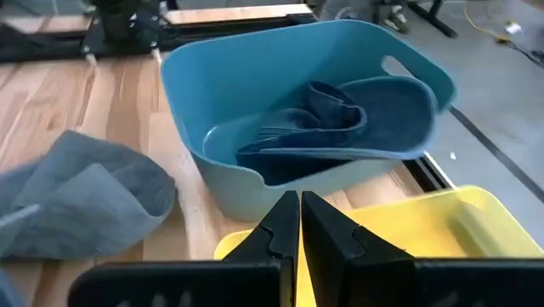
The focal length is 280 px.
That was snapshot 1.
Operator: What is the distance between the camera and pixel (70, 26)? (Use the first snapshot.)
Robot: 0.555 m
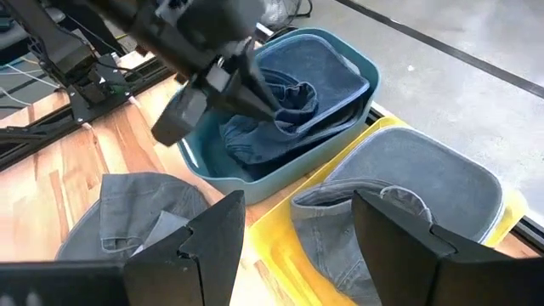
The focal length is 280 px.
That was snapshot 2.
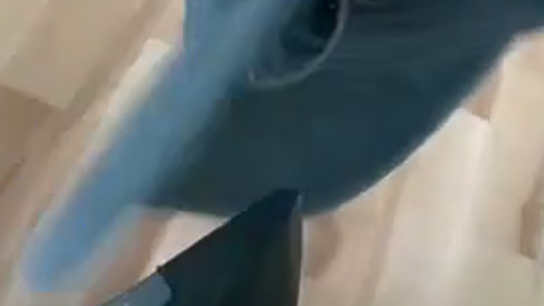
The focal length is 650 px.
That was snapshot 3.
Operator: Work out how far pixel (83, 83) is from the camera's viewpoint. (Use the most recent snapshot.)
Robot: 0.295 m
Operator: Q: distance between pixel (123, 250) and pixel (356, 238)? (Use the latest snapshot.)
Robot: 0.102 m
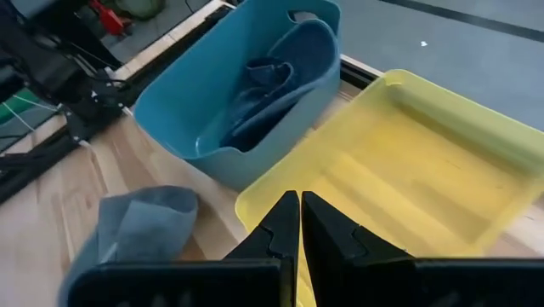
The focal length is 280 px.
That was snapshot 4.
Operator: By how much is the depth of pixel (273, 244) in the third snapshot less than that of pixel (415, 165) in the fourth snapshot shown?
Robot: 0.240 m
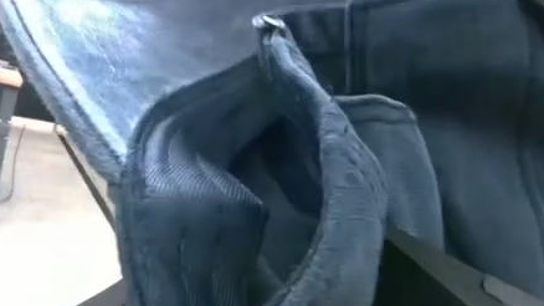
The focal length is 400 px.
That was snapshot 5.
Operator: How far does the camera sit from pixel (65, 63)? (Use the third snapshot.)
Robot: 0.295 m
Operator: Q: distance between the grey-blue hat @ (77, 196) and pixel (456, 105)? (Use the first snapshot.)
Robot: 2.222 m
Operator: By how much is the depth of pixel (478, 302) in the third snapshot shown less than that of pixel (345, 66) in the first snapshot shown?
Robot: 0.073 m
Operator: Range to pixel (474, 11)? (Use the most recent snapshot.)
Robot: 0.130 m
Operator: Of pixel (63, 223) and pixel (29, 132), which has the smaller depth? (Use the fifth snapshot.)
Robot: pixel (63, 223)
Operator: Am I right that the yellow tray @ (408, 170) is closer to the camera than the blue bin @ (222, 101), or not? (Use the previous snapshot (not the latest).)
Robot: yes
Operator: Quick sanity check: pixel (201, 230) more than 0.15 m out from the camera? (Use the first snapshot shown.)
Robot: yes
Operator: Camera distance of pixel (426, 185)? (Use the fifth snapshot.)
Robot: 0.111 m
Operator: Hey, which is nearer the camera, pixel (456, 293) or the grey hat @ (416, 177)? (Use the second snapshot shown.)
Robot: pixel (456, 293)
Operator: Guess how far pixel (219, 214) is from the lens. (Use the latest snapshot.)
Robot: 0.086 m
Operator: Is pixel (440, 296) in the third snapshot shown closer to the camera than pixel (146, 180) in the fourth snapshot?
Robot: yes
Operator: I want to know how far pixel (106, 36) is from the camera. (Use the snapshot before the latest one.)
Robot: 2.915 m
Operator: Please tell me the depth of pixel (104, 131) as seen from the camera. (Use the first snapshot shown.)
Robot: 0.371 m
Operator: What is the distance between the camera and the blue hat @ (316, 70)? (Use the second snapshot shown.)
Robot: 0.415 m
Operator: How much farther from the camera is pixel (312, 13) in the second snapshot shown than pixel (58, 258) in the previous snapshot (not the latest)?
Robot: 1.836 m
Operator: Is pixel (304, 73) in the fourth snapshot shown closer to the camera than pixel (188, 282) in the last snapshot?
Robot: no
